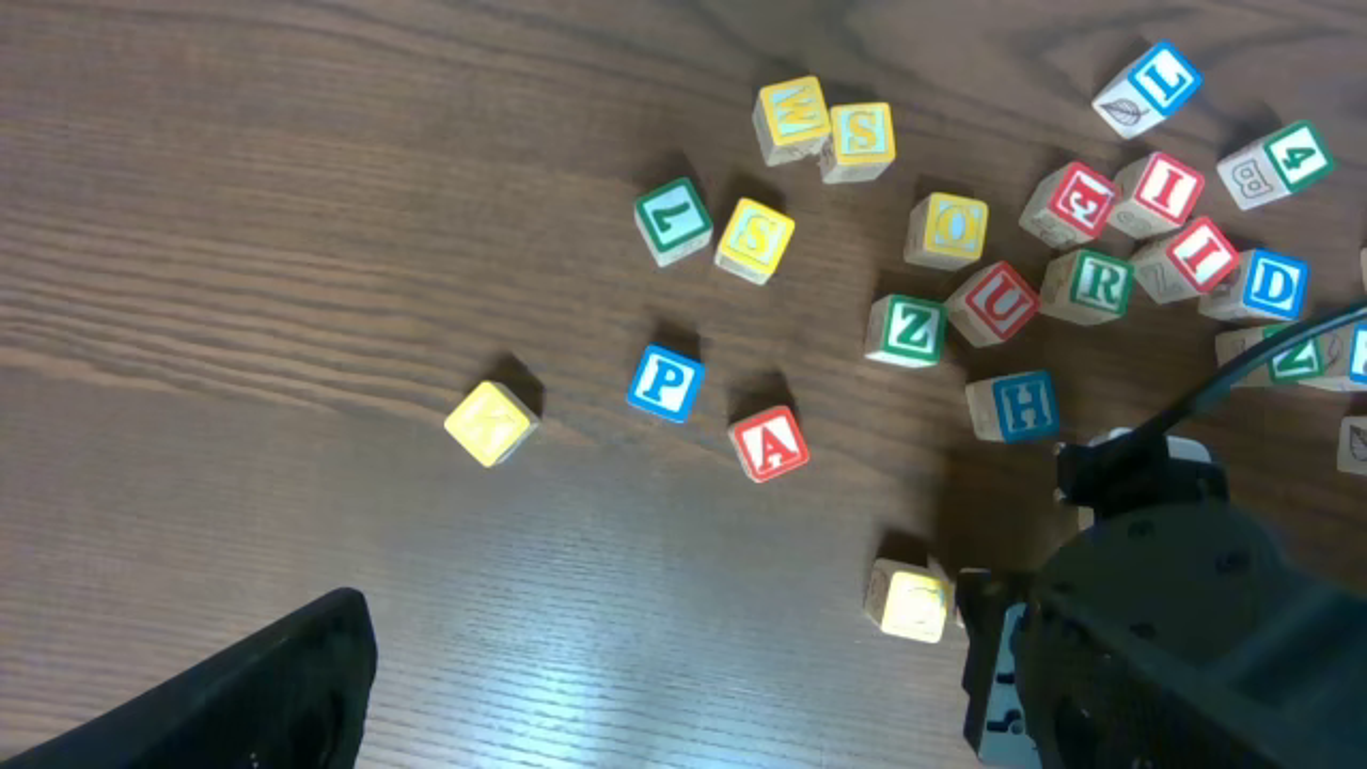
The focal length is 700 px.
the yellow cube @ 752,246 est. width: 29 millimetres
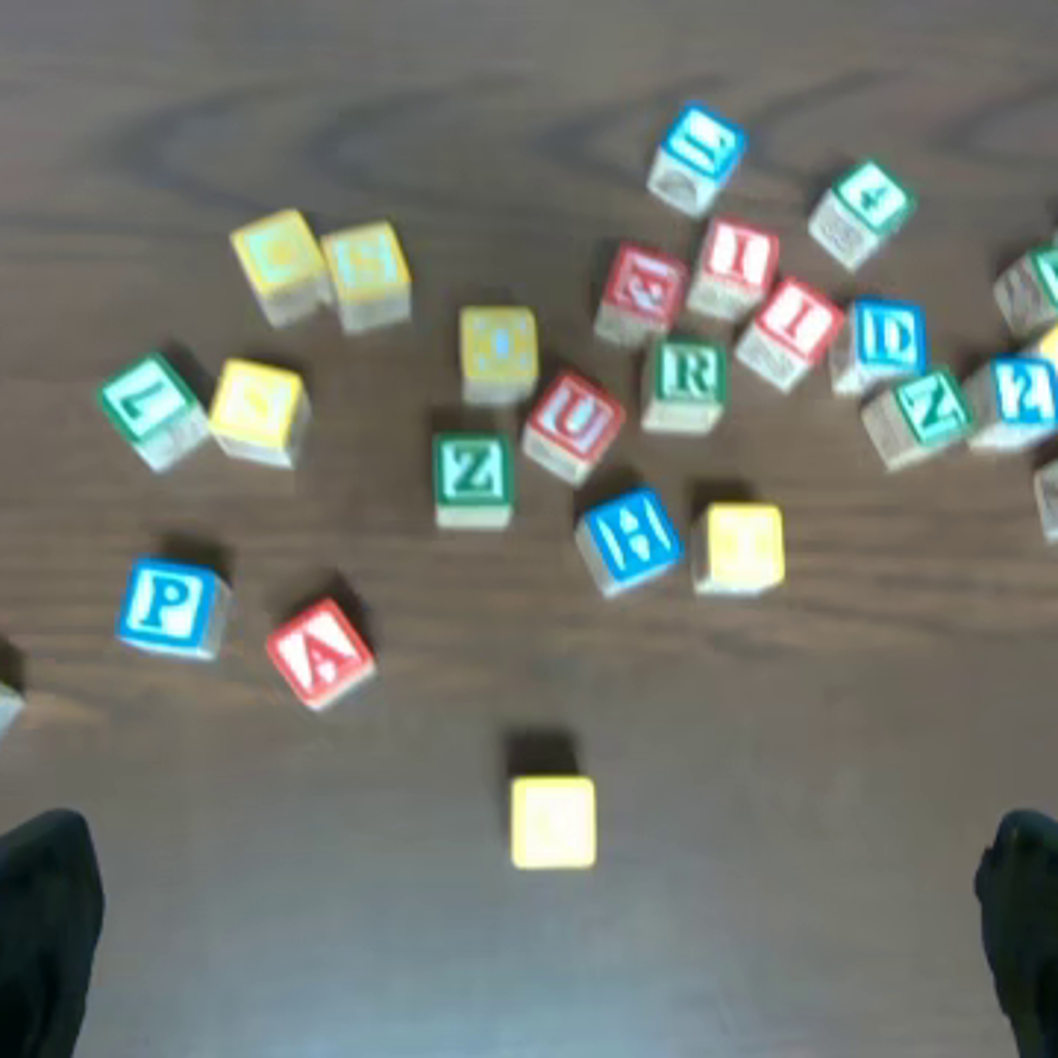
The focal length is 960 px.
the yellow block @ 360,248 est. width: 30 millimetres
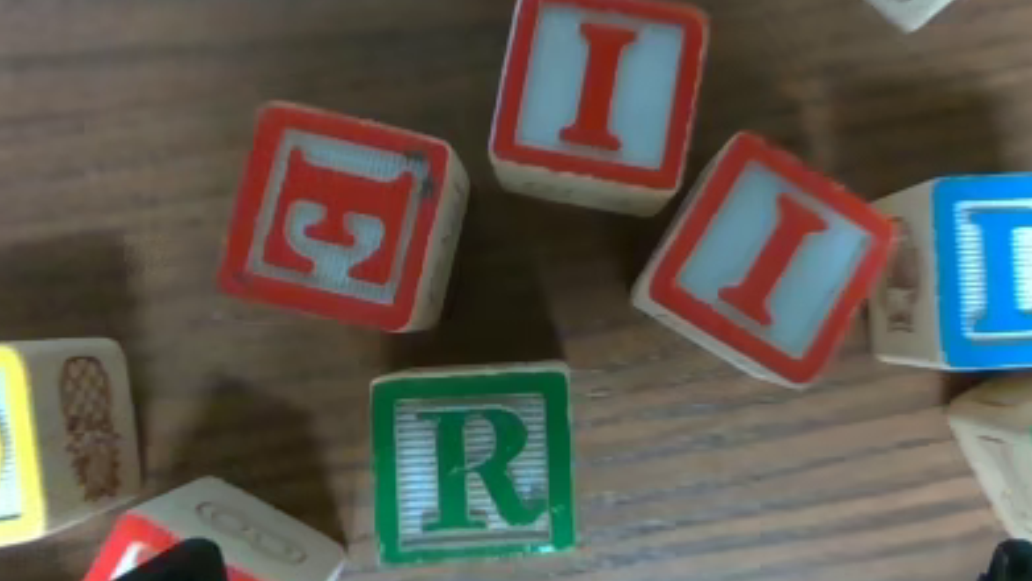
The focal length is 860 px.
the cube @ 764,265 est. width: 31 millimetres
